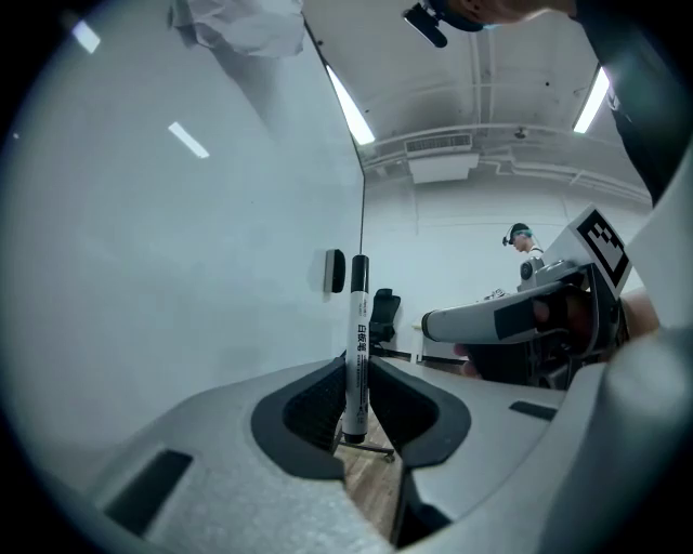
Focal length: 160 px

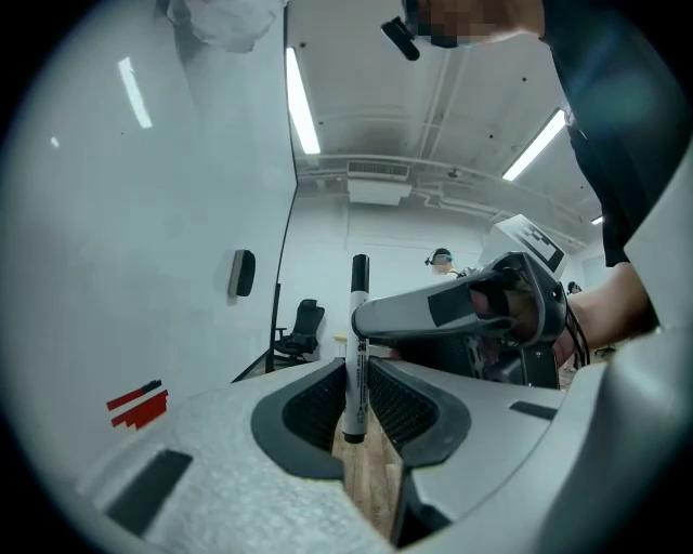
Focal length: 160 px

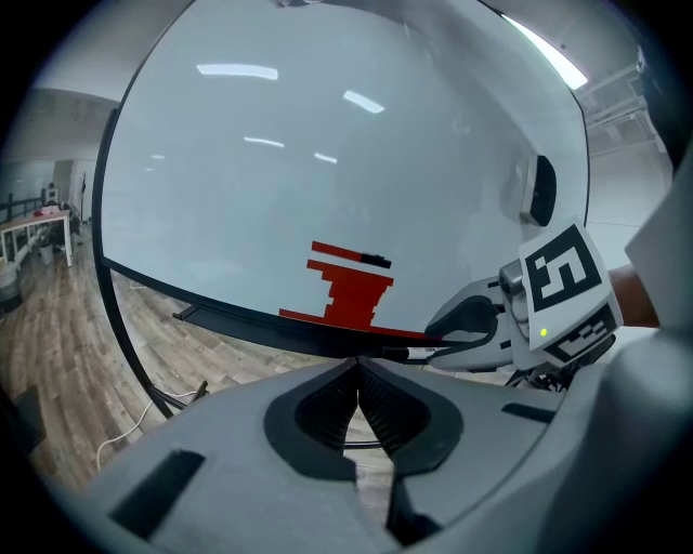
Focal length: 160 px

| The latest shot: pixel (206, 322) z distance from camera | 0.157 m. |
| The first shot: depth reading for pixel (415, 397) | 0.061 m. |
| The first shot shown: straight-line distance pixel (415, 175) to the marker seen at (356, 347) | 2.878 m. |
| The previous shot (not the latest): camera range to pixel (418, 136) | 1.731 m. |
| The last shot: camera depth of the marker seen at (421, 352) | 0.203 m. |
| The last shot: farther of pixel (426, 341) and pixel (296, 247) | Pixel (426, 341). |
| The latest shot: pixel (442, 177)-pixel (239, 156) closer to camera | Pixel (239, 156). |
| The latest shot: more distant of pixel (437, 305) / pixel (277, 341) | Pixel (437, 305). |
